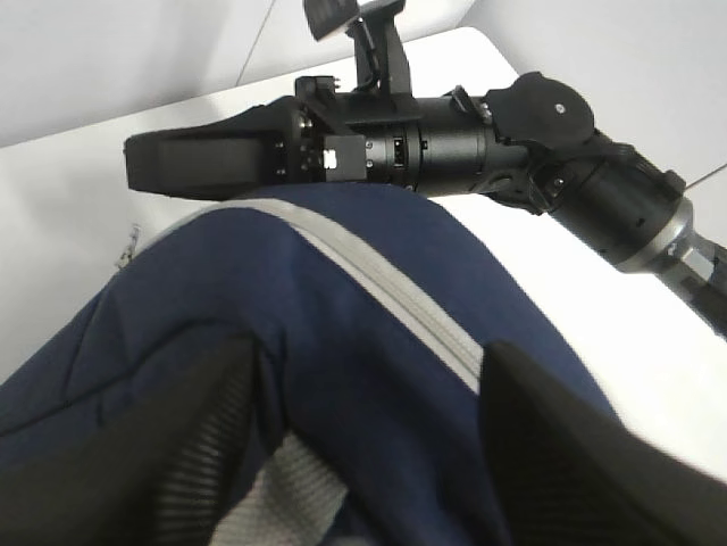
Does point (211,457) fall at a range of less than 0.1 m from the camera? yep
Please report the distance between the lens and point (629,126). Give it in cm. 68.7 cm.
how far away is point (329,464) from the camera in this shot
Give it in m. It's about 0.117 m away.
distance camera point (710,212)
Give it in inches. It's roughly 26.2 in from the lens.
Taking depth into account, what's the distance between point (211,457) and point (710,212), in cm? Just about 73.2 cm.
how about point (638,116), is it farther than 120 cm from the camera nope
